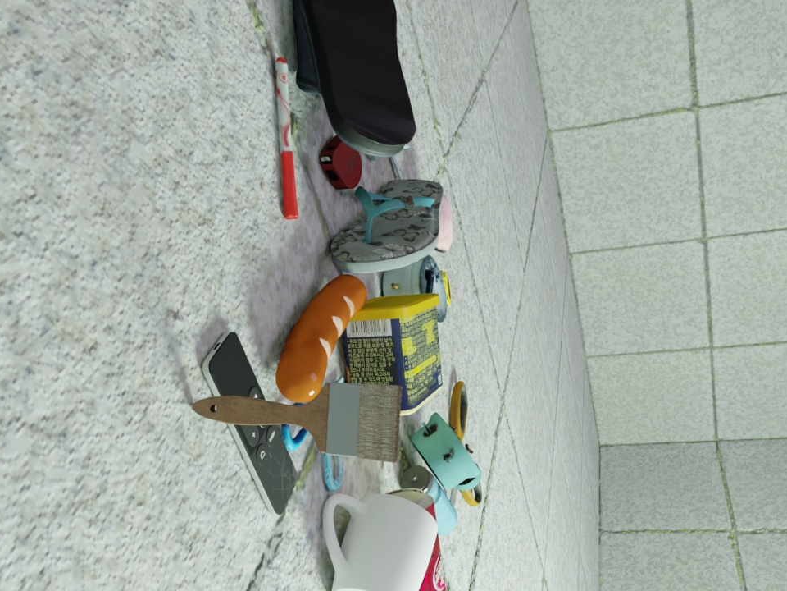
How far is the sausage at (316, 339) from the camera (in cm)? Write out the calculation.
Edge pixels: (349, 274), (287, 399)
Physical size across the line of sight ≈ 11.9 cm
Apparent size = √((349 - 287)² + (399 - 274)²) = 140 px
Focal length ≈ 750 px
Distance from the camera = focal length × physical size / apparent size = 750 × 11.9 / 140 = 63.8 cm
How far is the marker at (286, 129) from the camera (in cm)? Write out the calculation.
Edge pixels: (282, 57), (291, 219)
Physical size across the line of sight ≈ 14.0 cm
Apparent size = √((291 - 282)² + (219 - 57)²) = 162 px
Distance from the camera = focal length × physical size / apparent size = 750 × 14.0 / 162 = 64.8 cm
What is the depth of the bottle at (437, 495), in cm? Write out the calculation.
Edge pixels: (407, 467), (455, 528)
Physical size across the line of sight ≈ 9.1 cm
Apparent size = √((455 - 407)² + (528 - 467)²) = 78 px
Distance from the camera = focal length × physical size / apparent size = 750 × 9.1 / 78 = 87.5 cm
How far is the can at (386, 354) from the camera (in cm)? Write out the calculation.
Edge pixels: (401, 295), (401, 415)
Physical size across the line of sight ≈ 12.3 cm
Apparent size = 415 - 295 = 120 px
Distance from the camera = focal length × physical size / apparent size = 750 × 12.3 / 120 = 76.9 cm
